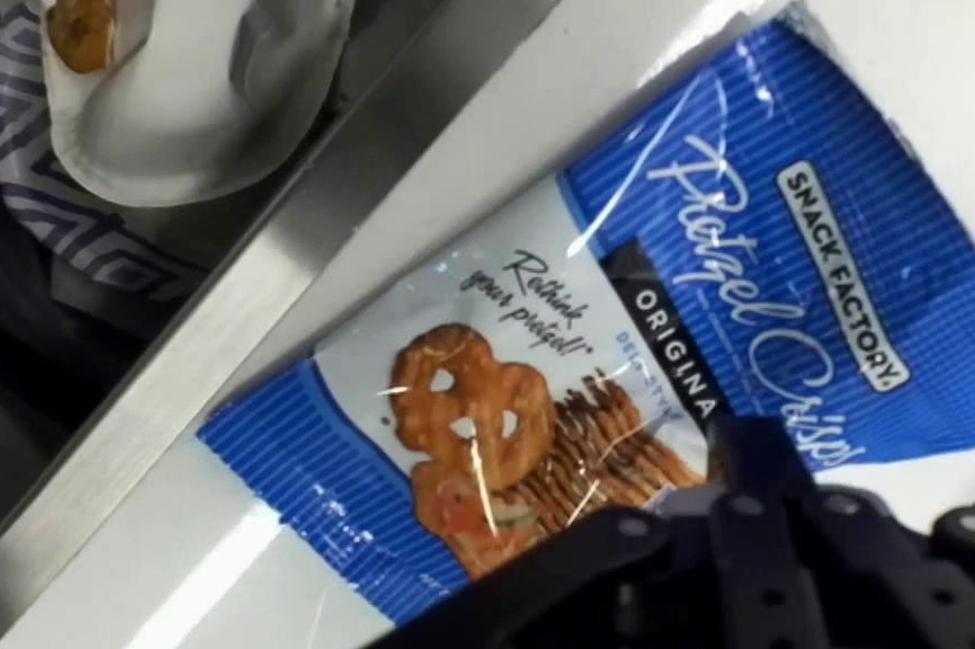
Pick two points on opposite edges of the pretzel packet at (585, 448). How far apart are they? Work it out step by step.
Physical size ~ 17.6 cm
Opposite edges: (372, 603), (939, 193)
Apparent size = sqrt((939 - 372)**2 + (603 - 193)**2) = 700 px
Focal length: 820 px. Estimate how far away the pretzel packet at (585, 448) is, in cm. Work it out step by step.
Distance = focal length * physical size / apparent size = 820 * 17.6 / 700 = 20.6 cm
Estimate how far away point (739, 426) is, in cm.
16.1
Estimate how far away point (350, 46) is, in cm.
34.7
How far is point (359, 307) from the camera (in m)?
0.205
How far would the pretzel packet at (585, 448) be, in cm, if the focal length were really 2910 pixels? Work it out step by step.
Distance = focal length * physical size / apparent size = 2910 * 17.6 / 700 = 73.2 cm
